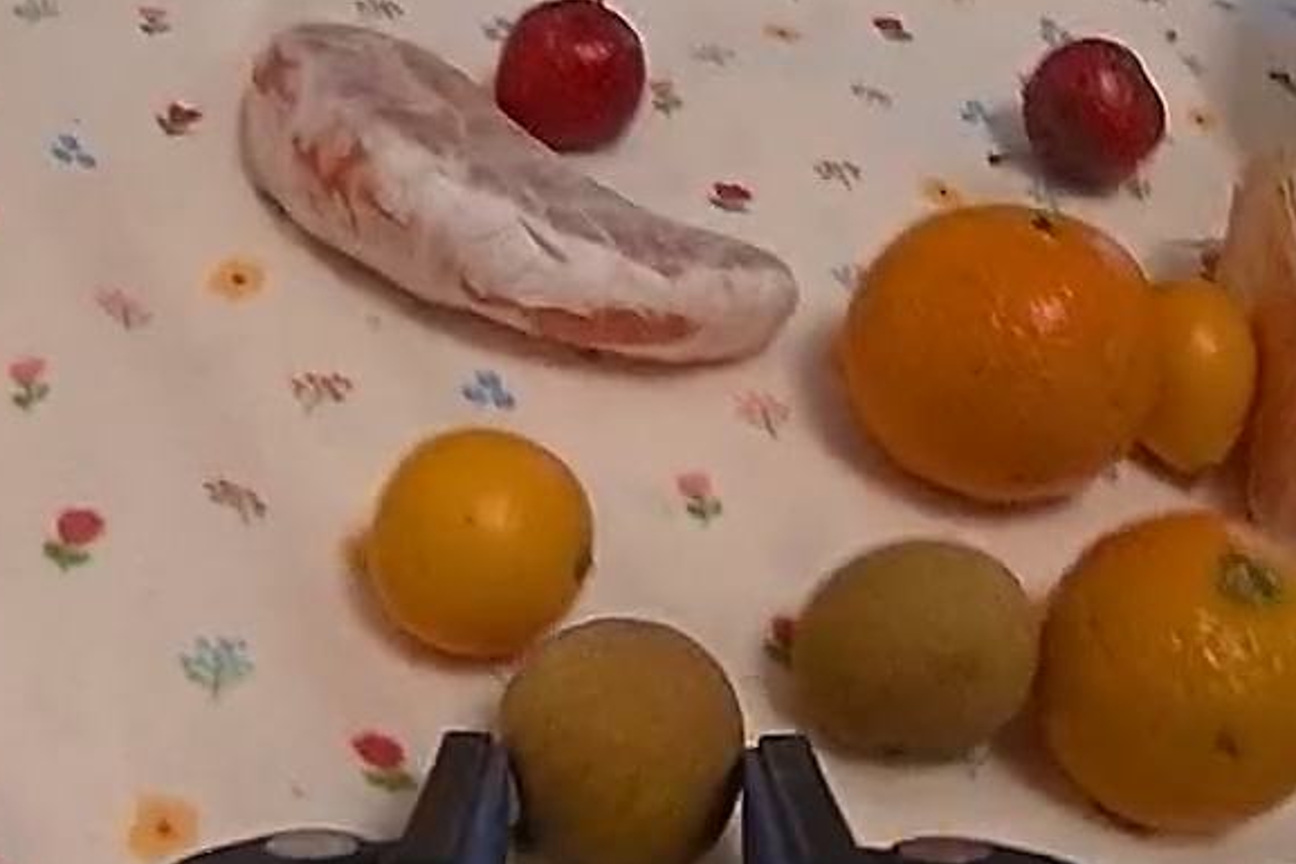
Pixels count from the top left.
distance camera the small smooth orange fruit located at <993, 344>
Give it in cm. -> 21.4
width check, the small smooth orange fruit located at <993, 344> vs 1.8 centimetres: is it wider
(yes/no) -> yes
